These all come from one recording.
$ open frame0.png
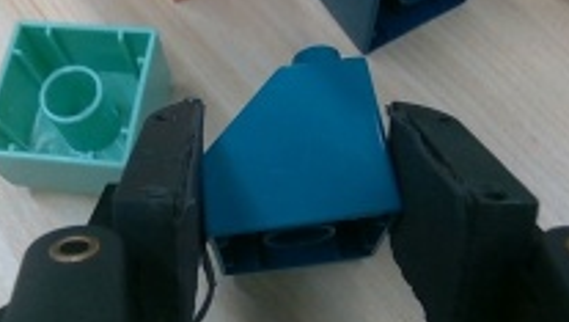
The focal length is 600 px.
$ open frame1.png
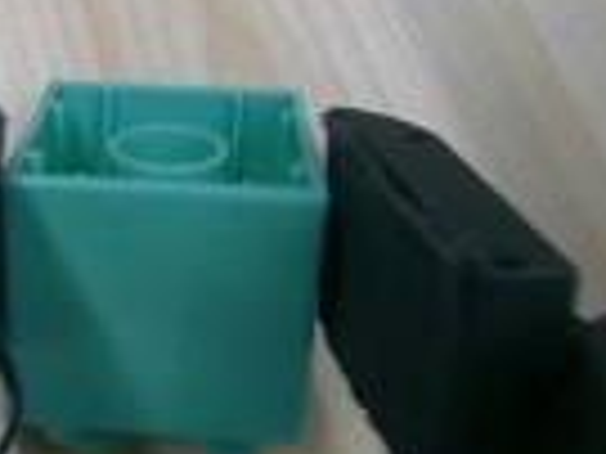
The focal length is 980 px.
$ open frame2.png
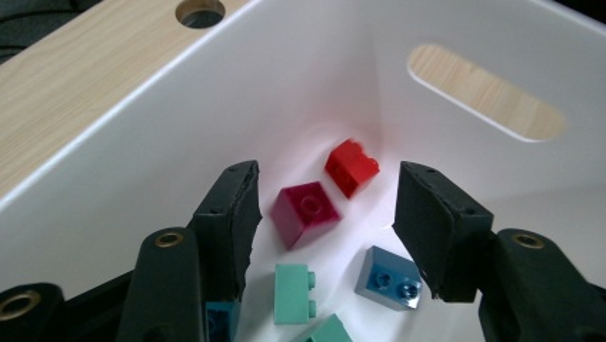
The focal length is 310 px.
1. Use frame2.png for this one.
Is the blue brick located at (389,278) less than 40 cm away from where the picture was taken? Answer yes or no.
Yes
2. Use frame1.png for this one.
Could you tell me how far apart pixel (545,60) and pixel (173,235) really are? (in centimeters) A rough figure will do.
They're about 7 cm apart.
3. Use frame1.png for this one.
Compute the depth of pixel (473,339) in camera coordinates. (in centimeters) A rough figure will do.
Its depth is about 7 cm.
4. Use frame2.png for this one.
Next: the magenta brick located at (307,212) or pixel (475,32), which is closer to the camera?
Pixel (475,32) sits closer.
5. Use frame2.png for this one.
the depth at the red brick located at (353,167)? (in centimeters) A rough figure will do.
Somewhere near 22 cm.
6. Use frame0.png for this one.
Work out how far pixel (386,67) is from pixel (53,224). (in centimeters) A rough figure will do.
Looks like 9 cm.
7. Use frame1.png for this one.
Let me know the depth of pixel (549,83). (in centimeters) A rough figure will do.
14 cm, roughly.
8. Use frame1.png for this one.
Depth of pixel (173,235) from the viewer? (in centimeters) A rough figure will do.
Roughly 9 cm.
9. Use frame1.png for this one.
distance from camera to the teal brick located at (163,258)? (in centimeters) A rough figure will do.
Approximately 9 cm.
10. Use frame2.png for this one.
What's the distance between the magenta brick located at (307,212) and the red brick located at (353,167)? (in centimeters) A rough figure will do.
It's about 5 cm.
